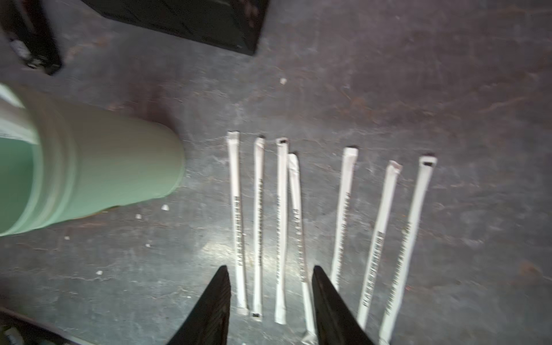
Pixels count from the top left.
[request] Work out how much the end effector should move sideways and vertically to point at the mint-green cup @ <106, 159>. Report lengths in inches. Round it.
[reply] Just 6 inches to the left and 1 inch up.
[request] How far forward of the tool tip is the mint-green cup @ <106, 159>, along the tool axis? Report lengths in inches. Round it.
[reply] 4 inches.
